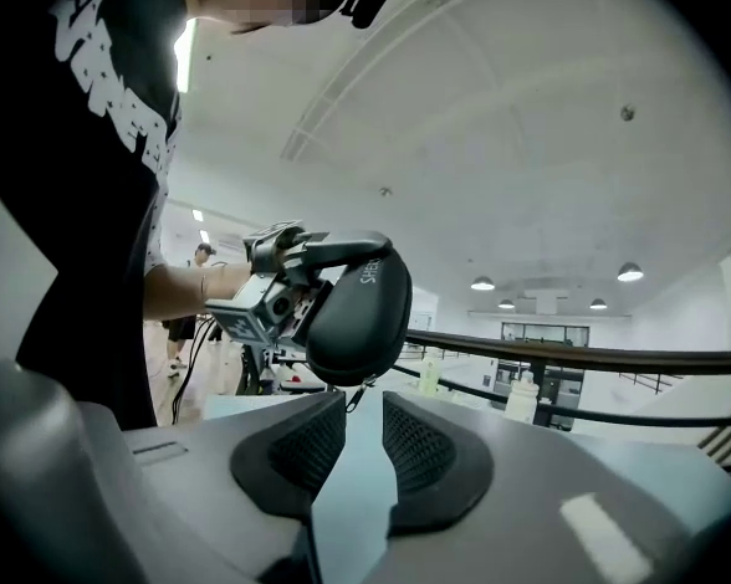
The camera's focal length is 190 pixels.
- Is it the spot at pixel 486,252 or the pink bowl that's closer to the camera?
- I can't spot any pink bowl.
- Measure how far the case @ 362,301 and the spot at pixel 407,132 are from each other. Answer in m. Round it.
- 3.1 meters.
